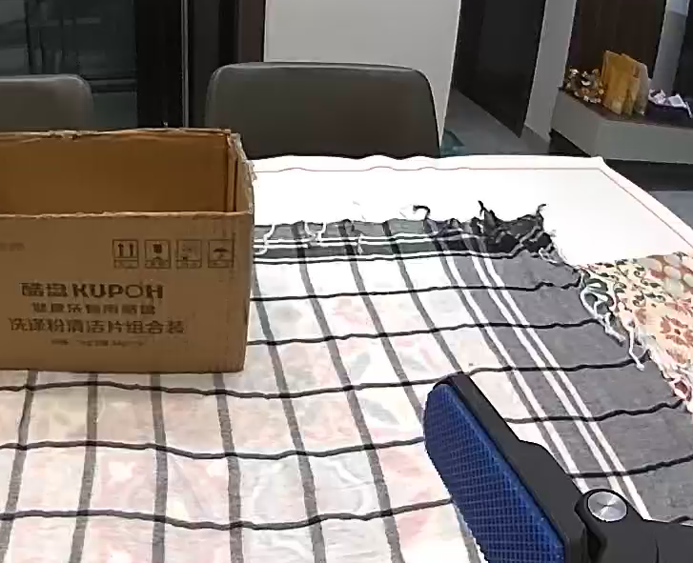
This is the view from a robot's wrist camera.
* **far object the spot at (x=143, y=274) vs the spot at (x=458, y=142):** spot at (x=458, y=142)
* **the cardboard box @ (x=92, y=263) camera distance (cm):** 37.4
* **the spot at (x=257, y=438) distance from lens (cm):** 41.9
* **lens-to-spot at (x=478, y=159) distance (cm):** 91.3
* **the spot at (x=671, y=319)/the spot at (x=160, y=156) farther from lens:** spot at (x=671, y=319)
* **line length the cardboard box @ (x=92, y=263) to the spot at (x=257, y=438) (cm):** 17.4
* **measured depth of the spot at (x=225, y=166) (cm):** 51.0
